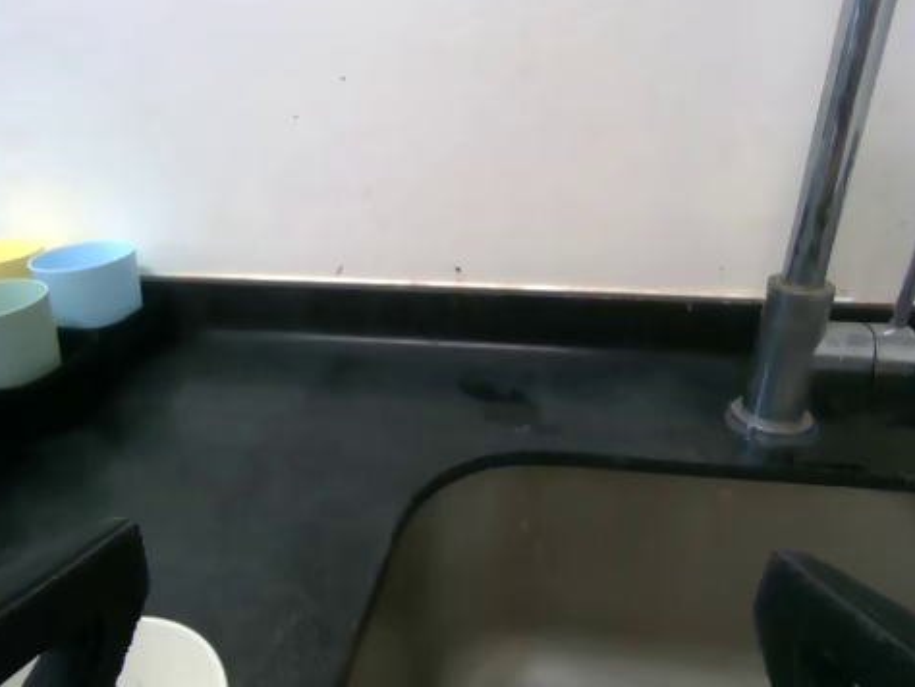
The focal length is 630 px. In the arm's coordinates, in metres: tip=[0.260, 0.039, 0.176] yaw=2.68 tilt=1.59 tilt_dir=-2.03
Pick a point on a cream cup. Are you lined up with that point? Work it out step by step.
Cream cup: pixel (168, 657)
Where the gripper would land if lowered vertically: below the image
Gap right in the image ≈ -0.085 m
Gap up in the image ≈ 0.040 m
Image right, in the arm's axes = (cos(yaw), sin(yaw)) = (cos(2.68), sin(2.68)) = (-0.895, 0.445)
Image up, in the arm's axes = (-sin(yaw), cos(yaw)) = (-0.445, -0.895)
Move = gap right × image right + gap up × image up = -0.085 × (-0.895, 0.445) + 0.040 × (-0.445, -0.895) = (0.058, -0.074) m
Target = tip + move = (0.260, 0.039) + (0.058, -0.074) = (0.318, -0.035) m
Length of the move = √(0.058² + (-0.074)²) = 0.094 m
Lined up (within 0.02 m)? 0.094 ≥ 0.02, so no
